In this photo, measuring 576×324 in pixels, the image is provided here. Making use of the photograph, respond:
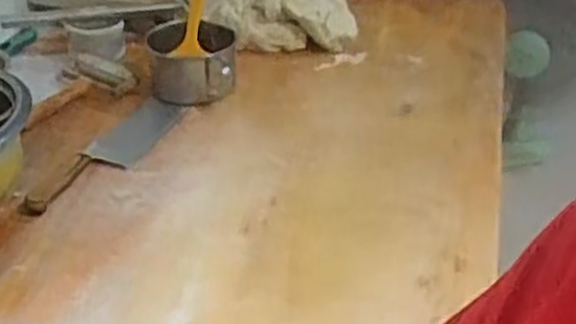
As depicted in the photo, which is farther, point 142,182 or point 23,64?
point 23,64

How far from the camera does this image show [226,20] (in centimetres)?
97.8

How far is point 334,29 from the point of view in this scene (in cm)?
101.9

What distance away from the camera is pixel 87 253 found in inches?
30.73

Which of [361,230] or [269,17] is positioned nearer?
[361,230]

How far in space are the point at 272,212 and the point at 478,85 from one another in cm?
39.2

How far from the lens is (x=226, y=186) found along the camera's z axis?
0.872m

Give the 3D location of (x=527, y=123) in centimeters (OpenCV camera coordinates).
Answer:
(52.4, -8.5, 179.1)

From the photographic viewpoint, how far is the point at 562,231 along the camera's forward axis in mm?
286

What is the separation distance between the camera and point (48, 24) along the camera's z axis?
961 mm

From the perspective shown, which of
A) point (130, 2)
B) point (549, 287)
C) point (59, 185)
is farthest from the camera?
point (130, 2)

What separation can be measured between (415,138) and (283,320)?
1.039 ft

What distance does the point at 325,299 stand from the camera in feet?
2.551

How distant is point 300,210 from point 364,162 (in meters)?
0.111

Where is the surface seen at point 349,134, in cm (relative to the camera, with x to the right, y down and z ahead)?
(7.2, -3.2, 93.7)

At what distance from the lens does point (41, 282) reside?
751mm

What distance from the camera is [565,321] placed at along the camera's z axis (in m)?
0.260

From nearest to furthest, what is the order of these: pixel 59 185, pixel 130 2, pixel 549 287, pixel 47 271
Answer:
pixel 549 287 < pixel 47 271 < pixel 59 185 < pixel 130 2

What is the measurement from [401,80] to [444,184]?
16.9cm

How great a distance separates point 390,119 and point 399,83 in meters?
0.070

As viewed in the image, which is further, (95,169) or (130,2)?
(130,2)

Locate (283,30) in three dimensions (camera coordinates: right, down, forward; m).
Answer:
(-0.007, -0.169, 1.005)

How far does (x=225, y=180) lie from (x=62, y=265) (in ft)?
0.693
